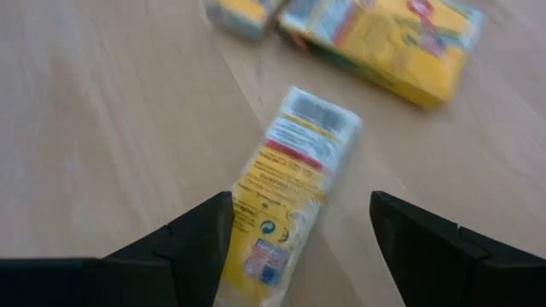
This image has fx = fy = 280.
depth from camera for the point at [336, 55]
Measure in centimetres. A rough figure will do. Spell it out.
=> Fourteen centimetres.
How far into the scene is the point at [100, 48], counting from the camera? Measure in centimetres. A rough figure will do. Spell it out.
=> Fifteen centimetres.
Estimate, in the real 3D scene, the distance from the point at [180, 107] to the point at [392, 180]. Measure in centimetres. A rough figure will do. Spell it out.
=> Eleven centimetres.
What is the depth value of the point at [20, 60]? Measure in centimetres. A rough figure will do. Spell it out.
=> Fourteen centimetres.
